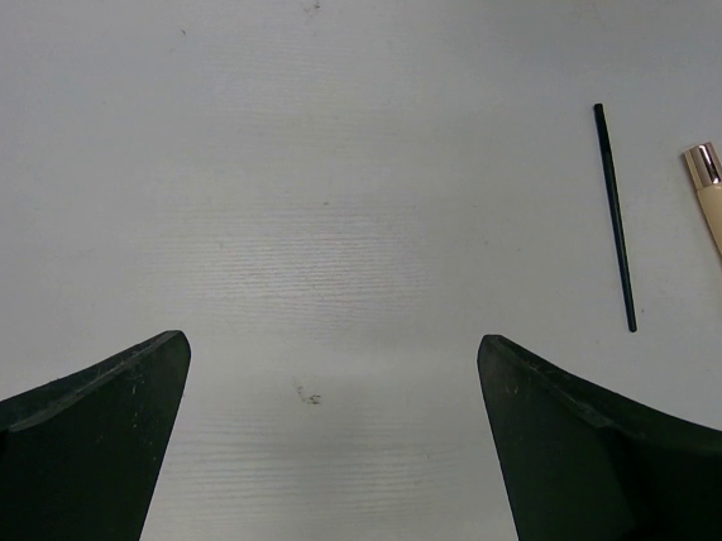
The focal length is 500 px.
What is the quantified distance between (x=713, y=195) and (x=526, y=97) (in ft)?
0.471

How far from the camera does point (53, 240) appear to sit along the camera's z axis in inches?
12.61

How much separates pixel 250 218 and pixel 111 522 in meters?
0.247

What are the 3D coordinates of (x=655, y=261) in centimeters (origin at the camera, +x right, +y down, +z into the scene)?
(20.5, -0.7, 34.5)

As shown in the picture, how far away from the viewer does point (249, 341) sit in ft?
1.050

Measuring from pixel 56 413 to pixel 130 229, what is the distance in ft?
0.877

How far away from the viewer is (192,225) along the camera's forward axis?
0.328m

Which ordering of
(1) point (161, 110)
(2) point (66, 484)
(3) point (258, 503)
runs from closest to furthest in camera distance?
(2) point (66, 484) < (3) point (258, 503) < (1) point (161, 110)

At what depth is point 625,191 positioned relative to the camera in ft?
1.150

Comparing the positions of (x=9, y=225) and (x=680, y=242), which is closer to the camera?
(x=9, y=225)

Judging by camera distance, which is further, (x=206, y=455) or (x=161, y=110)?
(x=161, y=110)

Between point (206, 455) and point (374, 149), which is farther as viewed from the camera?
point (374, 149)

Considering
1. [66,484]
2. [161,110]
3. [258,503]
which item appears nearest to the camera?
[66,484]

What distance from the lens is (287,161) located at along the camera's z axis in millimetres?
338

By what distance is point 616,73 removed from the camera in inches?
14.26

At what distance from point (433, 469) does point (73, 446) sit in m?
0.268

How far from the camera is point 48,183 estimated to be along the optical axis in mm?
325

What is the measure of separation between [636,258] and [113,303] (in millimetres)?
355

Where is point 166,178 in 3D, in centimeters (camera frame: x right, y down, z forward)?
(-13.1, -6.2, 33.1)

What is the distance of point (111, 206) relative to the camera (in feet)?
1.070

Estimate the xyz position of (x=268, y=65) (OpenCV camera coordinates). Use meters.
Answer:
(-0.065, -0.143, 0.346)

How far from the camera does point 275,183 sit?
0.335 meters

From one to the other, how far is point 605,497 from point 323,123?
1.007 feet
